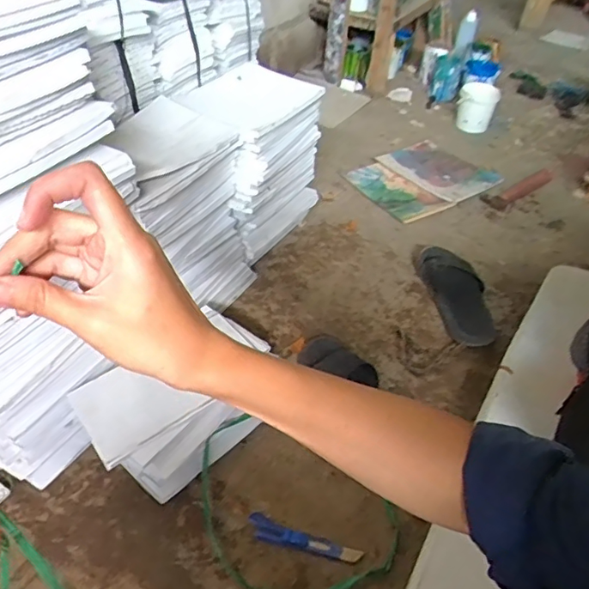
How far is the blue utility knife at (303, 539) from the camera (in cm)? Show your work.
Opposite edges: (249, 520), (358, 562)
Physical size parallel to the image plane ≈ 16.0 cm
Size in the image = sqrt((358 - 249)^2 + (562 - 520)^2) = 117 px
Focal length ≈ 520 px
Distance from the camera = focal length * physical size / size in the image = 520 * 16.0 / 117 = 71.1 cm
